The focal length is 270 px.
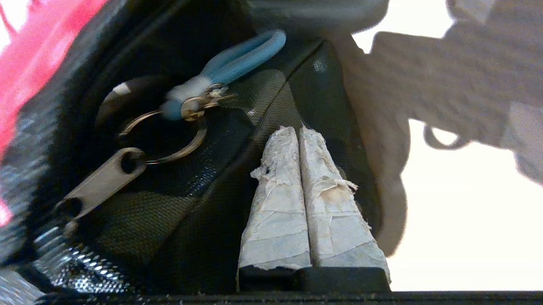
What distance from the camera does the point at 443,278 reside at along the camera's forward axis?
0.819 feet

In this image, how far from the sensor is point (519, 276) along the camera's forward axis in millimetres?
212

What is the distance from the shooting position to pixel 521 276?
0.211 metres
